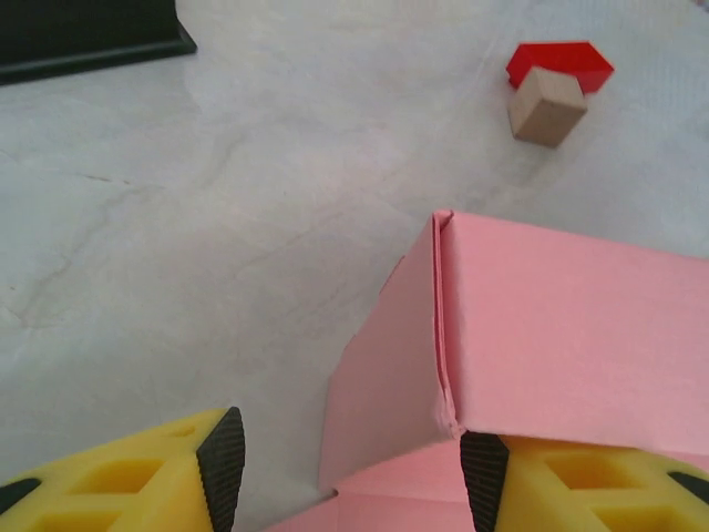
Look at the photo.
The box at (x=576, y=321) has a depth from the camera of 7.5 cm.
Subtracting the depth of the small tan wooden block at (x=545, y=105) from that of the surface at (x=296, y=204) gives -4.1 cm.
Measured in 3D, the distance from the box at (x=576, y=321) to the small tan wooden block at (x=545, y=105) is 20.6 cm.
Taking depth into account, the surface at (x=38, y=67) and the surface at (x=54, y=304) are 12.3 cm apart.
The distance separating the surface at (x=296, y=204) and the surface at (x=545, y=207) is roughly 13.7 cm.
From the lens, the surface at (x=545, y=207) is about 23.8 cm away.
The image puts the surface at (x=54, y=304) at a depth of 15.4 cm.
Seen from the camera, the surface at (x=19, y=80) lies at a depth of 19.9 cm.
